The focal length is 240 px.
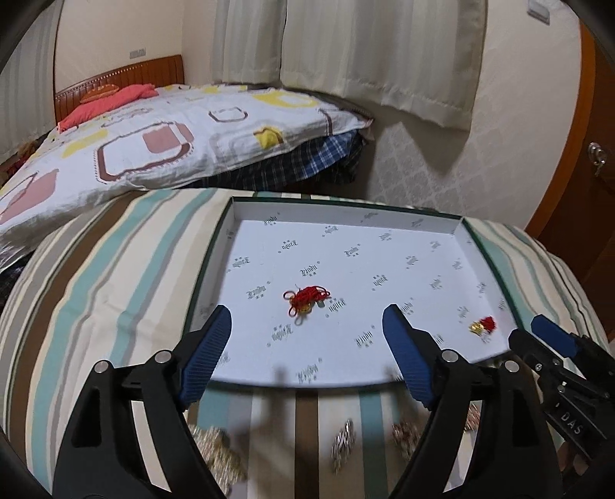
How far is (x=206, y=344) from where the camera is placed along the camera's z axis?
3.26 inches

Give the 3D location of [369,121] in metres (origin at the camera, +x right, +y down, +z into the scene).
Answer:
(0.242, -0.485, 0.794)

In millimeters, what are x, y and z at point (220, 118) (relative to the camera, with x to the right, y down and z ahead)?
(-254, -384, 593)

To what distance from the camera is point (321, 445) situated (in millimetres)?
126

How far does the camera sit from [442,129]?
64.9 cm

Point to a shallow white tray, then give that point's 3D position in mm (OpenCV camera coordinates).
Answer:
(384,227), at (106, -28, 311)

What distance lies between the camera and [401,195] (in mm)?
912

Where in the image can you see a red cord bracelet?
[305, 296]

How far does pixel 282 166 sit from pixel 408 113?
506mm

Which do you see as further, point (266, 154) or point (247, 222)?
point (266, 154)

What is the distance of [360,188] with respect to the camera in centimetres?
104.4

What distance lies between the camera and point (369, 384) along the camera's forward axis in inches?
6.52

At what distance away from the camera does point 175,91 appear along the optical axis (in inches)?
51.43

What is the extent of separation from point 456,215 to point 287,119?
0.56 m

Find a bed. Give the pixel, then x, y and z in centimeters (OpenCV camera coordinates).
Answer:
[153, 131], at (-41.2, -31.2, 48.0)

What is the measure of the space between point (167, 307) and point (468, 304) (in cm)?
33.0

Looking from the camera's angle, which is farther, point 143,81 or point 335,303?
point 143,81

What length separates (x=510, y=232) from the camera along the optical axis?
0.40 meters

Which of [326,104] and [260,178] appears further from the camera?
[326,104]

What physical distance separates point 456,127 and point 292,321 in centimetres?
76.3
